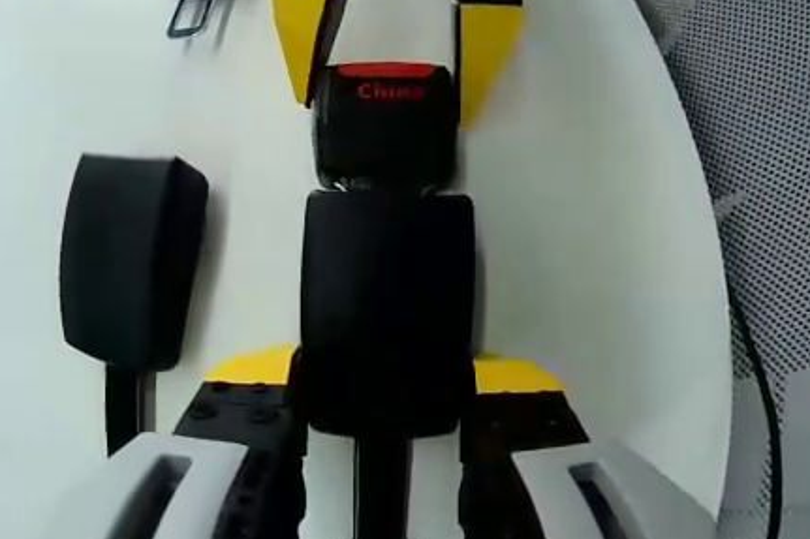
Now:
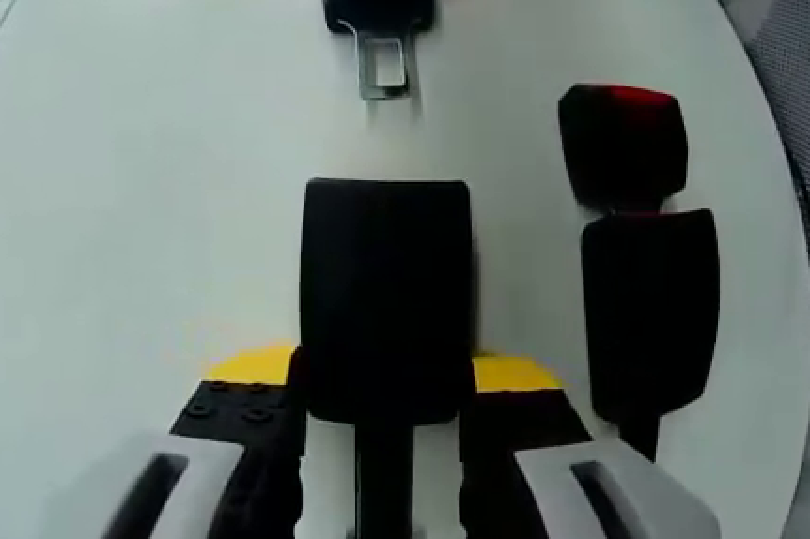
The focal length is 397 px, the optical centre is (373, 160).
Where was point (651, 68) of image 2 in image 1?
hidden
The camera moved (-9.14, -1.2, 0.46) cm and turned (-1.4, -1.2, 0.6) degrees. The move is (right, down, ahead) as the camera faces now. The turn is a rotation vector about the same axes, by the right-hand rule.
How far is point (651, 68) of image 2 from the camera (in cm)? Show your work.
Same point in image 1: hidden, so can't triangulate
Depth by eye ≈ 16.4 cm
